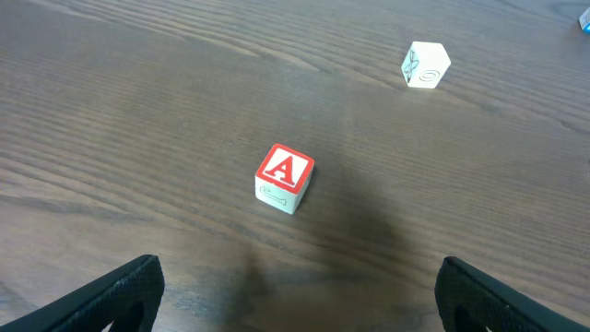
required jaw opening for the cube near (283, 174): 3 cm
